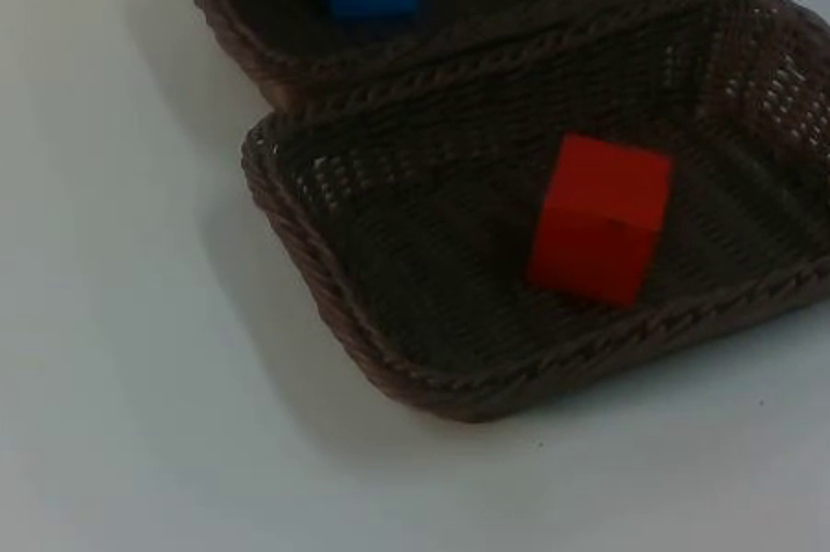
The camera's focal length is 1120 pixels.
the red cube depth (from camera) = 0.480 m
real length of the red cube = 0.068 m
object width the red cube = 0.048 m
